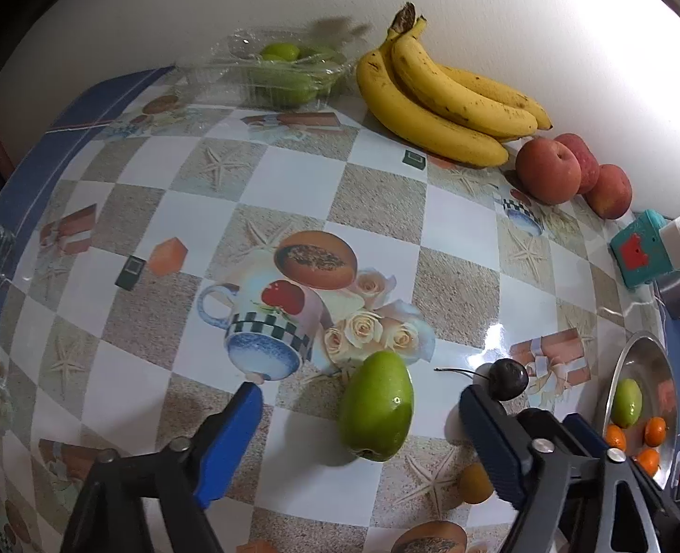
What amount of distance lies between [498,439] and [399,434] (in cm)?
5.9

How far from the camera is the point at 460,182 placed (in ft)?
0.756

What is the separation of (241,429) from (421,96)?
274 mm

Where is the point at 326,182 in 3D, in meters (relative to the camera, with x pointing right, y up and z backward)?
(-0.011, 0.072, -0.210)

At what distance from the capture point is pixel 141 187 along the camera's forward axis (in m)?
0.193

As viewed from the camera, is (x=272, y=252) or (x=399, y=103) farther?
(x=399, y=103)

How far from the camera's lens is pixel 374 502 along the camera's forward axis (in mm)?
124

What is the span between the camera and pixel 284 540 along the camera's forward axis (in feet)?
0.353

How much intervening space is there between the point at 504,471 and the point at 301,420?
0.111 metres

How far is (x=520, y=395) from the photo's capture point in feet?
0.522

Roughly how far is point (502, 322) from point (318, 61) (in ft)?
0.934

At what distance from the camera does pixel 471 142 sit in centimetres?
22.2

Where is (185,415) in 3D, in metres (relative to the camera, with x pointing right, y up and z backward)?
(-0.091, -0.077, -0.134)

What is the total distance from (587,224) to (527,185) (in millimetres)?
116

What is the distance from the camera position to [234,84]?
266 mm

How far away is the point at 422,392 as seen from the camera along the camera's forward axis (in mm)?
155

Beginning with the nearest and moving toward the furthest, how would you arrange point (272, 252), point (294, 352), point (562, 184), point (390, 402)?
1. point (390, 402)
2. point (294, 352)
3. point (272, 252)
4. point (562, 184)

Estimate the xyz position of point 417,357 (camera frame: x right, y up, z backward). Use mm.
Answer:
(47, -48, -164)

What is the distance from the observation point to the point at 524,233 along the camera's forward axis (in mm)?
218

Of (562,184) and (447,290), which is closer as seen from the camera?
(447,290)

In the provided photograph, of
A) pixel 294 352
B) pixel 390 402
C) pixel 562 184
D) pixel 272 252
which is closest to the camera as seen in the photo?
pixel 390 402

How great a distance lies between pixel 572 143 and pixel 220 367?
41.7 cm
